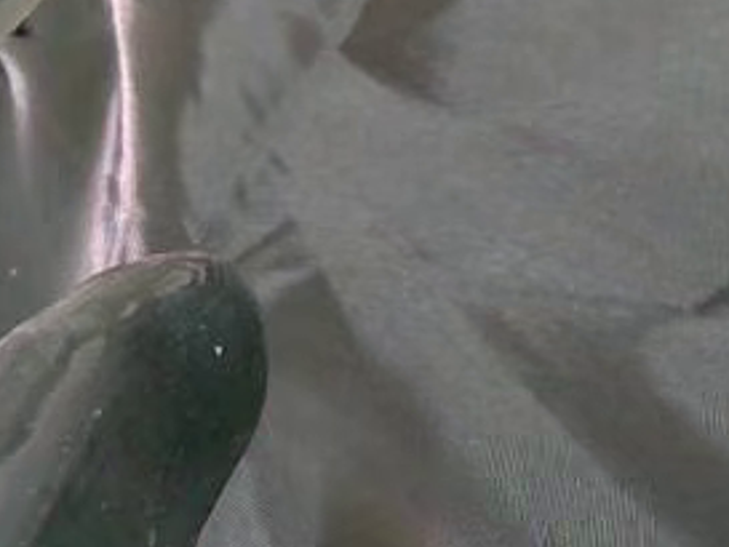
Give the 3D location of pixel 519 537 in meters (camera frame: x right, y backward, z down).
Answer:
(0.017, -0.120, 0.029)

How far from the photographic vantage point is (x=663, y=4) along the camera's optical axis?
0.175 m

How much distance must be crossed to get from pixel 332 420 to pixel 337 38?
0.087m

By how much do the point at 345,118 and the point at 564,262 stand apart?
55 millimetres

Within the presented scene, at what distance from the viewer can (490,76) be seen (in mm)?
178

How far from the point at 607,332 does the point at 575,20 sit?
0.069 m

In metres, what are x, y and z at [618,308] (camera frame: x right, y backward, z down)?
(0.032, -0.136, 0.004)

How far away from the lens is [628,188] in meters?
0.149

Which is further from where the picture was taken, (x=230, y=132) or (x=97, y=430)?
(x=230, y=132)

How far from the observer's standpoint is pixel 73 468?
0.234 feet

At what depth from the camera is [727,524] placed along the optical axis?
0.367 feet

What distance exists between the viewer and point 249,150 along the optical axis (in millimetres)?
184

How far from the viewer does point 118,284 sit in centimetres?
9.1

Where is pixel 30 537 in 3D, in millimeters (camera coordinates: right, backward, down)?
(-19, -67, 15)

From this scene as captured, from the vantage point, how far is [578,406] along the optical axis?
12.9 cm

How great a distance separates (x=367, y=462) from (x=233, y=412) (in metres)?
0.037

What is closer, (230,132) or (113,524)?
(113,524)

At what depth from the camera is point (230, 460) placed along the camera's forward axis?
0.102 meters

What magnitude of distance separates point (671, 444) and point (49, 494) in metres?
0.075

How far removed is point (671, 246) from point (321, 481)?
0.054 m
